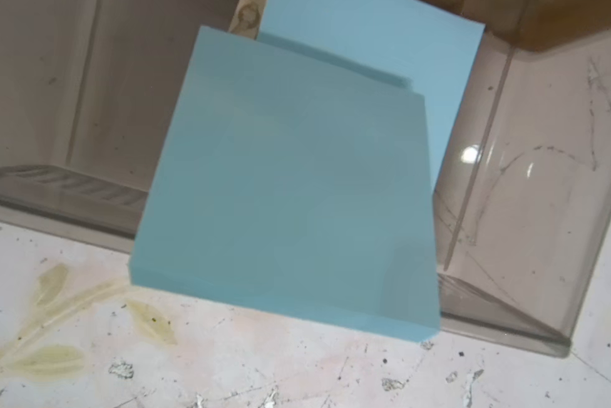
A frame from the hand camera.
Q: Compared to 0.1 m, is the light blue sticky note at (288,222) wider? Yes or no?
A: no
